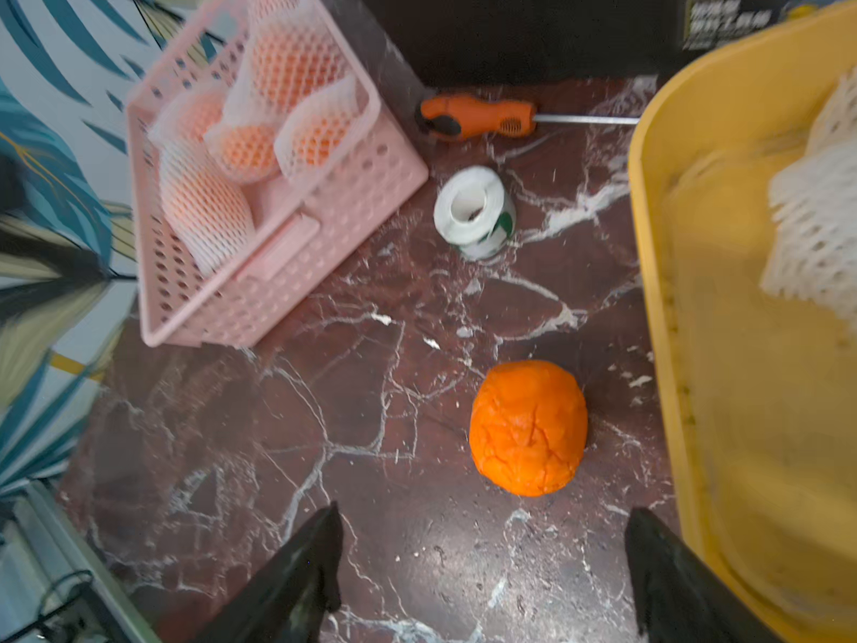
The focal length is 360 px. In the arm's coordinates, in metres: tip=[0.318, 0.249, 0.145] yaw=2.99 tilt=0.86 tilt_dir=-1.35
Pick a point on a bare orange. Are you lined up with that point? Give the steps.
Bare orange: pixel (529, 426)
Going straight down, the gripper lands at: (556, 491)
Gap right in the image ≈ -0.006 m
Gap up in the image ≈ 0.027 m
Image right, in the arm's axes = (cos(yaw), sin(yaw)) = (cos(2.99), sin(2.99)) = (-0.989, 0.151)
Image up, in the arm's axes = (-sin(yaw), cos(yaw)) = (-0.151, -0.989)
Move = gap right · image right + gap up · image up = -0.006 · (-0.989, 0.151) + 0.027 · (-0.151, -0.989) = (0.002, -0.028) m
Target = tip + move = (0.318, 0.249) + (0.002, -0.028) = (0.320, 0.221) m
Length of the move = √(0.002² + (-0.028)²) = 0.028 m
Lined up (within 0.02 m)? 0.028 ≥ 0.02, so no
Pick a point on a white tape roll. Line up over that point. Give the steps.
White tape roll: pixel (473, 211)
Going straight down, the gripper lands at: (556, 491)
Gap right in the image ≈ -0.051 m
Gap up in the image ≈ 0.166 m
Image right, in the arm's axes = (cos(yaw), sin(yaw)) = (cos(2.99), sin(2.99)) = (-0.989, 0.151)
Image up, in the arm's axes = (-sin(yaw), cos(yaw)) = (-0.151, -0.989)
Move = gap right · image right + gap up · image up = -0.051 · (-0.989, 0.151) + 0.166 · (-0.151, -0.989) = (0.025, -0.172) m
Target = tip + move = (0.318, 0.249) + (0.025, -0.172) = (0.343, 0.077) m
Length of the move = √(0.025² + (-0.172)²) = 0.174 m
Already lined up (within 0.02 m)? 0.174 ≥ 0.02, so no
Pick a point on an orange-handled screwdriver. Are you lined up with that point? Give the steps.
Orange-handled screwdriver: pixel (478, 117)
Going straight down, the gripper lands at: (556, 491)
Gap right in the image ≈ -0.046 m
Gap up in the image ≈ 0.240 m
Image right, in the arm's axes = (cos(yaw), sin(yaw)) = (cos(2.99), sin(2.99)) = (-0.989, 0.151)
Image up, in the arm's axes = (-sin(yaw), cos(yaw)) = (-0.151, -0.989)
Move = gap right · image right + gap up · image up = -0.046 · (-0.989, 0.151) + 0.240 · (-0.151, -0.989) = (0.009, -0.244) m
Target = tip + move = (0.318, 0.249) + (0.009, -0.244) = (0.327, 0.005) m
Length of the move = √(0.009² + (-0.244)²) = 0.244 m
Lined up (within 0.02 m)? 0.244 ≥ 0.02, so no
